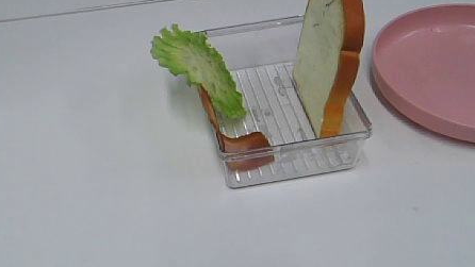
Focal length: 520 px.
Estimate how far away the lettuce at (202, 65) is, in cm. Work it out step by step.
True size ≈ 10.2 cm
Edges: (161, 33), (241, 95)
Apparent size = sqrt((241 - 161)^2 + (95 - 33)^2) = 101 px
Depth = focal length * true size / apparent size = 520 * 10.2 / 101 = 52.5 cm
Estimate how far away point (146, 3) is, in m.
0.691
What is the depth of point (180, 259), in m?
0.428
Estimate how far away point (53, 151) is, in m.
0.517
